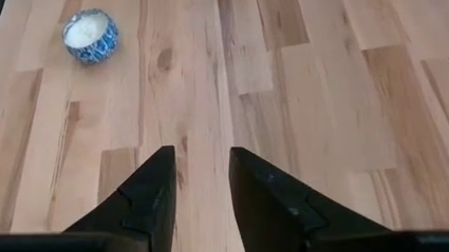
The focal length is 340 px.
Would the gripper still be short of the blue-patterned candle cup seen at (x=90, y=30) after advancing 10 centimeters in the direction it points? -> yes
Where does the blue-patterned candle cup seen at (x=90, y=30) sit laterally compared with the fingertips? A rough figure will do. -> 11 centimeters to the left or so.
